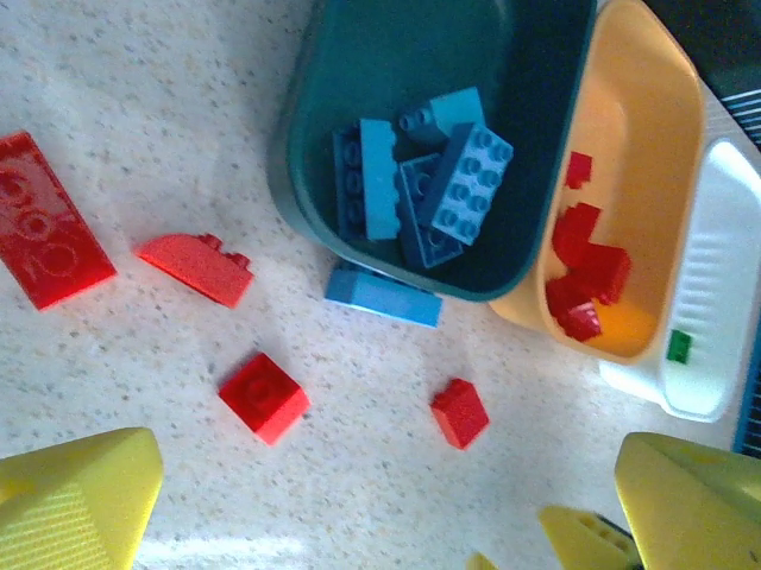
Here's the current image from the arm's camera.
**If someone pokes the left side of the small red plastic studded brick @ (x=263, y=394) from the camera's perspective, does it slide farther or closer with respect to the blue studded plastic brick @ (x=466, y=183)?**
closer

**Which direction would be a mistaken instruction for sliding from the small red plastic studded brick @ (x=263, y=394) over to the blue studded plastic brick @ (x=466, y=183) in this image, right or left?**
left

